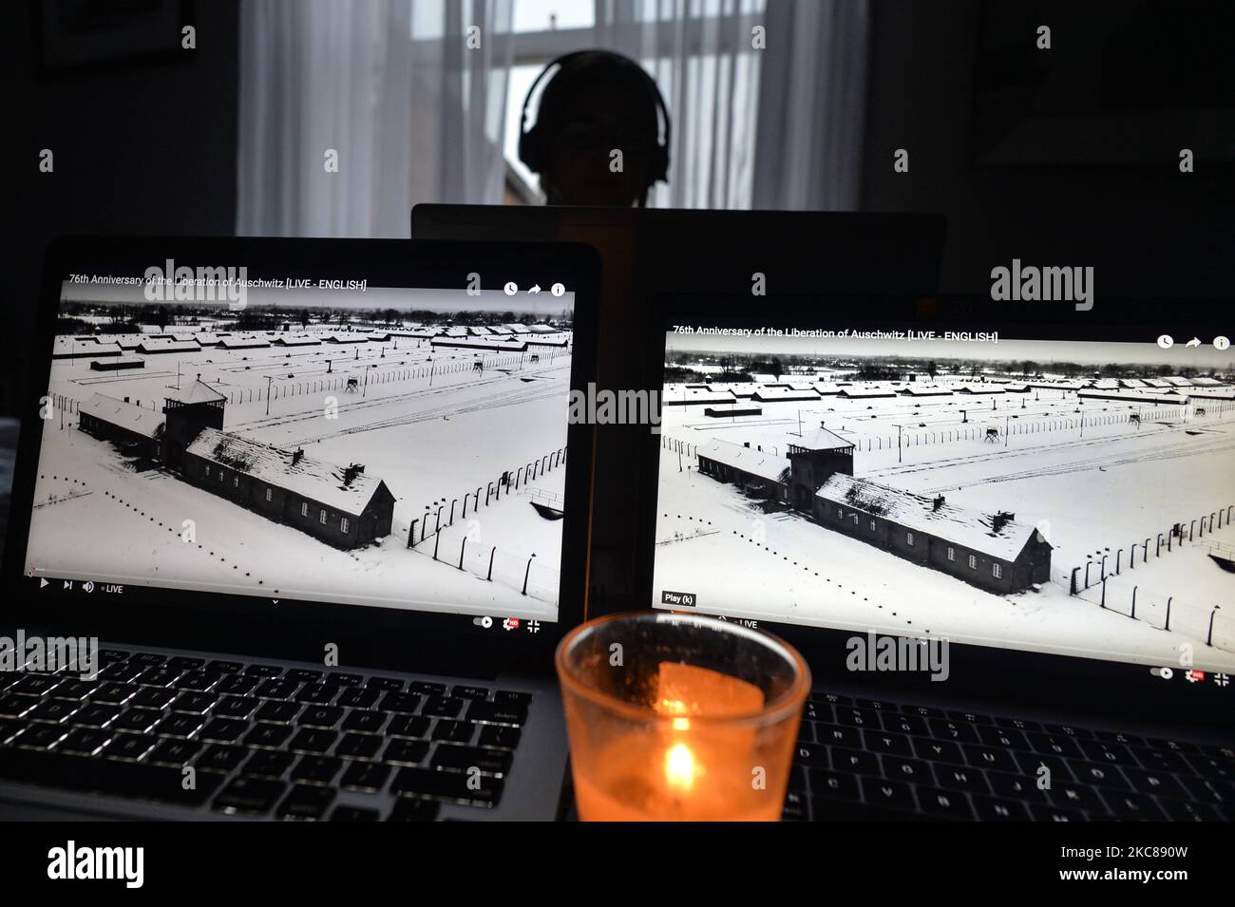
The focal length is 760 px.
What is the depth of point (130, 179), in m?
1.200
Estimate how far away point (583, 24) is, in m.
1.077
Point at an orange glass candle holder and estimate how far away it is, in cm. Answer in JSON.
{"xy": [679, 717], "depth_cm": 22.8}
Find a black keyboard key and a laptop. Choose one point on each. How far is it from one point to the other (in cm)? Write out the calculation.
Black keyboard key: at (447, 786), depth ~ 28.3 cm
Laptop: at (690, 268), depth ~ 45.1 cm
Difference across the image ~ 25.7 cm
Depth difference = 45.1 - 28.3 = 16.8 cm
Straight-line distance = sqrt(difference across the image**2 + depth difference**2) = sqrt(25.7**2 + 16.8**2) = 30.7 cm
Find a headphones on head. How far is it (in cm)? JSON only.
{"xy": [539, 133], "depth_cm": 87.7}
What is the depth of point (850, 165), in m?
0.978
